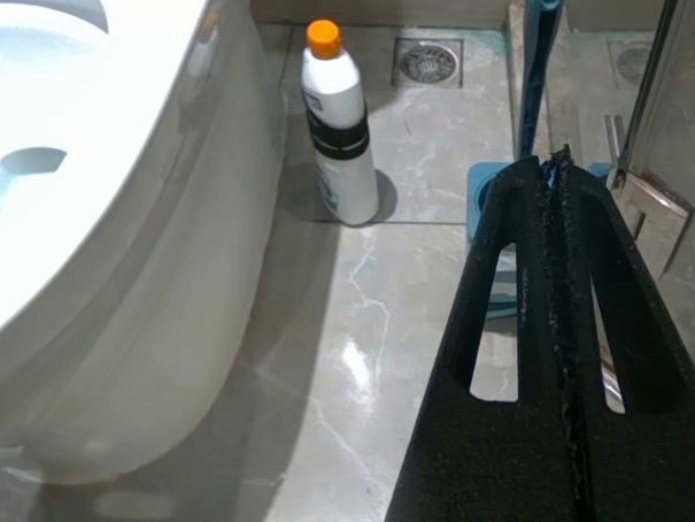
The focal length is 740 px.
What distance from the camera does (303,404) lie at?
79.3 cm

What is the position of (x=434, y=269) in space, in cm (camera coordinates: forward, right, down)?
(85.8, 10.4, 1.0)

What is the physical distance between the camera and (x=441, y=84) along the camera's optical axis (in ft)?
3.337

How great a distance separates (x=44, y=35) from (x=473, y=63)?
1.896 feet

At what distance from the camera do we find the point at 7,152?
0.712 meters

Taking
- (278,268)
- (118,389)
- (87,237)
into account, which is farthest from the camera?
(278,268)

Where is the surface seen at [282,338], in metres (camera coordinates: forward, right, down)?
(0.842, -0.068, 0.085)

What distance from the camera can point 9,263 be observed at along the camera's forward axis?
42.7 centimetres

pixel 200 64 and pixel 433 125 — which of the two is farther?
pixel 433 125

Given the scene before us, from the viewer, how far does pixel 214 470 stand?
765mm

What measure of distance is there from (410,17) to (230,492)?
701 mm

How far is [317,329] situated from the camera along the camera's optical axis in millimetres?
841

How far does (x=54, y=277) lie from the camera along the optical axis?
423mm

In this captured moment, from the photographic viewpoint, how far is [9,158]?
0.713 m

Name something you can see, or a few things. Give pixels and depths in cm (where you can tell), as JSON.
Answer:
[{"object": "brush handle", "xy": [539, 56]}, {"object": "orange cap", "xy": [325, 39], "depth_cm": 70.7}, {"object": "floor drain", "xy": [426, 62], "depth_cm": 105.1}]

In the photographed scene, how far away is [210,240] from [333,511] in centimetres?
28.1

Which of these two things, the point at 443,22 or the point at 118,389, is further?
the point at 443,22

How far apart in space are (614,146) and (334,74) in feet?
0.989
